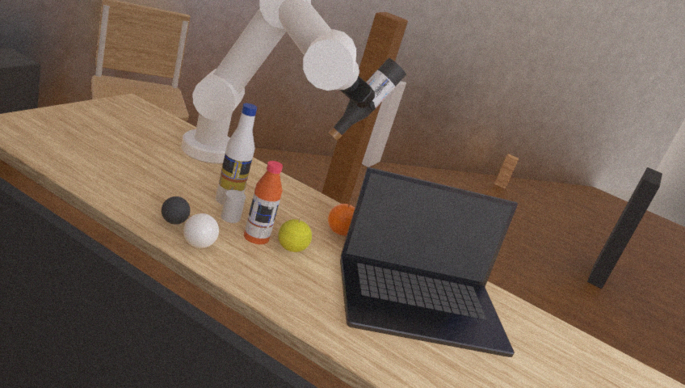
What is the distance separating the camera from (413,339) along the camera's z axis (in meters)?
1.133

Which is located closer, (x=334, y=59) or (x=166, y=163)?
(x=334, y=59)

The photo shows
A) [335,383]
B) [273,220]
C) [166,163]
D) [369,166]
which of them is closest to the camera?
[273,220]

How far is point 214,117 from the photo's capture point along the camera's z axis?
4.890 feet

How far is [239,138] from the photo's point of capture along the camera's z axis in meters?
1.312

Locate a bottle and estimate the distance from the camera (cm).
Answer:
(264, 205), 123.0 cm

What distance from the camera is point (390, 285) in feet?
4.098

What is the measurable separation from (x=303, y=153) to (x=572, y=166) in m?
2.380

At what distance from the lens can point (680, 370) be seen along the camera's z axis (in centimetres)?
309.5

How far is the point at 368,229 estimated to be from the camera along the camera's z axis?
1282mm

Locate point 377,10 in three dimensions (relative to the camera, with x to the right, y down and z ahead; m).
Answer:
(0.220, -1.150, 3.859)

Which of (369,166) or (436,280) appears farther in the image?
(369,166)

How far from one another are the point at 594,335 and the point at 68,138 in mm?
2724

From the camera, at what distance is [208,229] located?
3.828 ft

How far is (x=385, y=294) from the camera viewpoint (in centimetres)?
121.5

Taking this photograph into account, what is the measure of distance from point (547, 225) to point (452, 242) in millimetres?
3207

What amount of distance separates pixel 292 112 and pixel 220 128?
99.00 inches

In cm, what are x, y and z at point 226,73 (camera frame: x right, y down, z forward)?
(-27.5, -28.6, 146.2)
